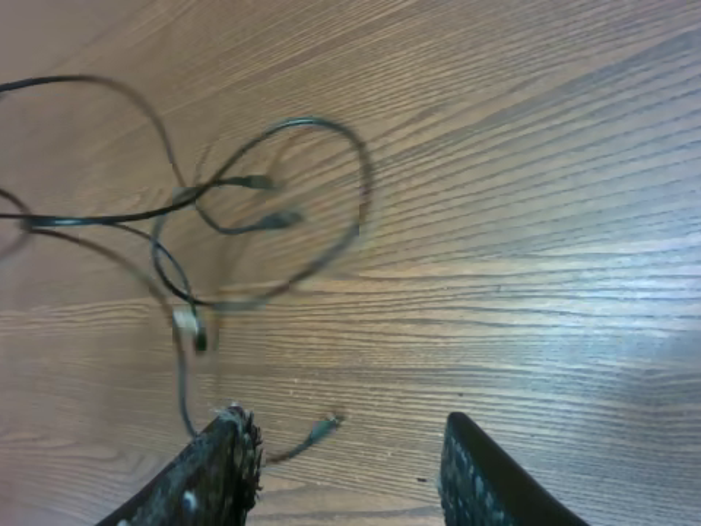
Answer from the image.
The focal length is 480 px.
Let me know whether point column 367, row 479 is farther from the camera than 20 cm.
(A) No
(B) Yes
(B) Yes
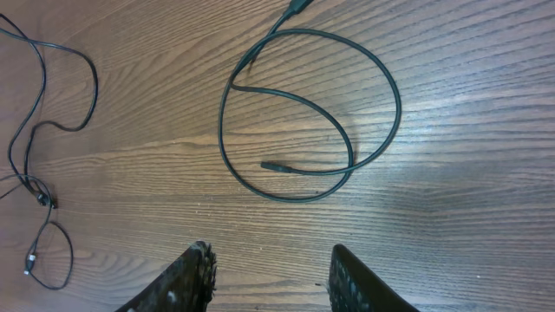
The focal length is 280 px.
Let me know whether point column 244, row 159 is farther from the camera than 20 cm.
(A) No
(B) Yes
(B) Yes
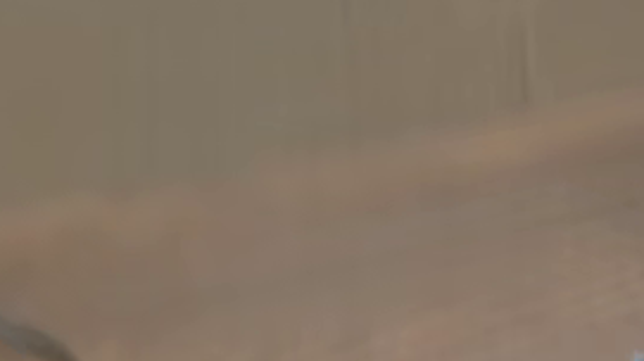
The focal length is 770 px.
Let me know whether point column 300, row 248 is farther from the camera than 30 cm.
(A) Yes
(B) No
(A) Yes
